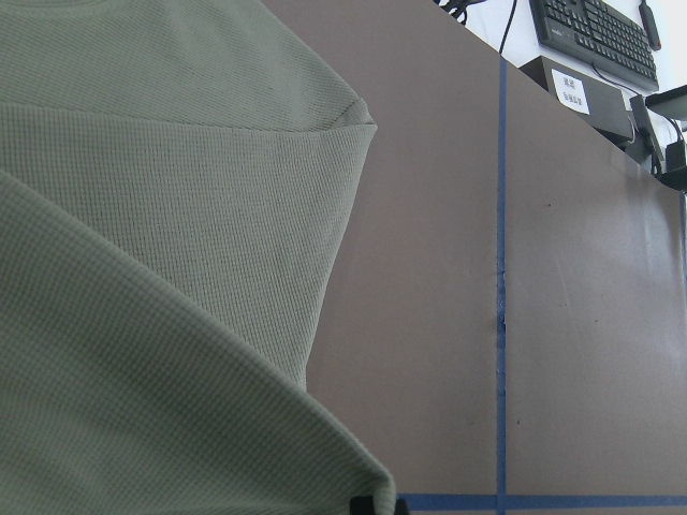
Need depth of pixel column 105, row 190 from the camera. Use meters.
0.237 metres
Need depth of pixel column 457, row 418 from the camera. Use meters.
0.353 metres
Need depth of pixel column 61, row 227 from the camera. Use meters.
0.169 metres
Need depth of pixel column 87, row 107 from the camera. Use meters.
0.241 metres
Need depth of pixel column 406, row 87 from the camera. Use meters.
0.395 metres
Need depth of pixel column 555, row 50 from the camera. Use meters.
0.805 metres
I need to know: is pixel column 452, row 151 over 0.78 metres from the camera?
no
